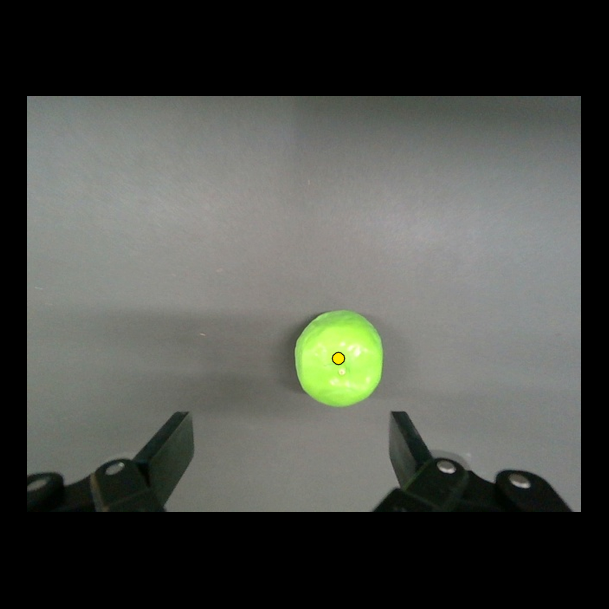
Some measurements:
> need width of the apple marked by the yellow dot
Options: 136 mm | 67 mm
67 mm
